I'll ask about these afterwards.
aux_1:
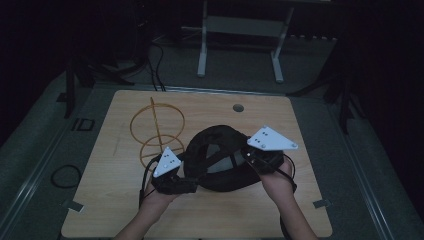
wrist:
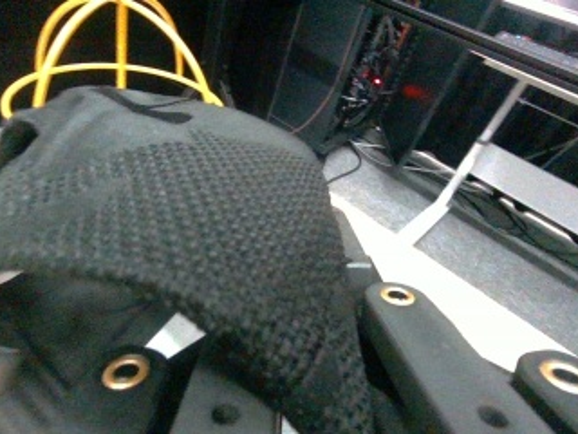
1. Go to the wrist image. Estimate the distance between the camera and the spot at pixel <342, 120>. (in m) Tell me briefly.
The camera is 1.92 m from the spot at pixel <342, 120>.
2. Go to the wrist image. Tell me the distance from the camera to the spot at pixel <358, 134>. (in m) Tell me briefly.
2.12 m or so.
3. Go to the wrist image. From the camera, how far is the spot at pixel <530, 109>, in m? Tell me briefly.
Roughly 1.73 m.
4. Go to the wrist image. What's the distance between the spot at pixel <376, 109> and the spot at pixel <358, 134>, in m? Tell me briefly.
Roughly 0.16 m in a straight line.
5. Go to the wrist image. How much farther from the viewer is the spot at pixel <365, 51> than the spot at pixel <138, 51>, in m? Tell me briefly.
It's 0.48 m farther away.
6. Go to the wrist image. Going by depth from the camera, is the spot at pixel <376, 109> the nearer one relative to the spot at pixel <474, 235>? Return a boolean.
false
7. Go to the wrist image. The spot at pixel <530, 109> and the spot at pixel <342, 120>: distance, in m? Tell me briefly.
0.79 m
